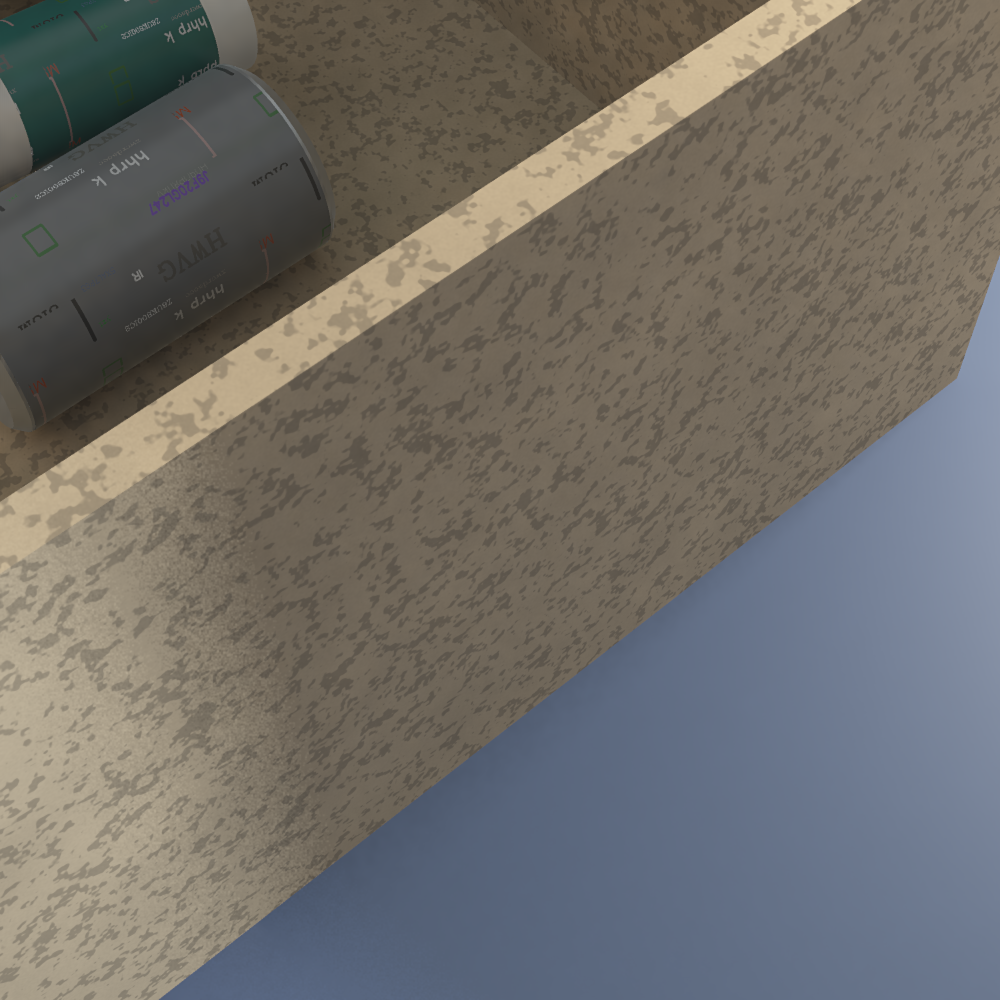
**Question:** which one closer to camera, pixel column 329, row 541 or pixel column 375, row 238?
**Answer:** pixel column 329, row 541

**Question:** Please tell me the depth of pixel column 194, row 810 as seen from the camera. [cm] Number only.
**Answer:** 42.2

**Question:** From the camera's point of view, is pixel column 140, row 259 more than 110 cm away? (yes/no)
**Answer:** No

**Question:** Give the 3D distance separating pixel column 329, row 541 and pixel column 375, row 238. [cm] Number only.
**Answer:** 26.1

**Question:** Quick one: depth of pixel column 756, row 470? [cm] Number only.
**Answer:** 52.0

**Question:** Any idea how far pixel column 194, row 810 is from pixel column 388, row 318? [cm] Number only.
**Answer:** 14.7

